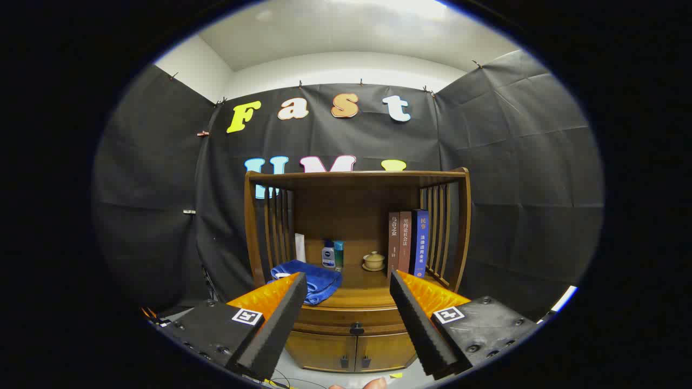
is the folded blue towel at pixel [311, 280] closer than 70 centimeters to the camera
(yes/no) yes
distance from the folded blue towel at pixel [311, 280] to the lidded tan cup at pixel [373, 261], in centimeters? Number only. 25.9
Say the depth of the countertop at pixel [360, 294]. Report lengths in centimeters. Number only. 44.7
How long would a straight line from the countertop at pixel [360, 294] to the small dark knob at pixel [357, 327] be, in centimeters? Number only. 12.4
What distance separates the wooden cabinet at pixel [357, 237] from the camera, in centimeters? Number only. 70.8
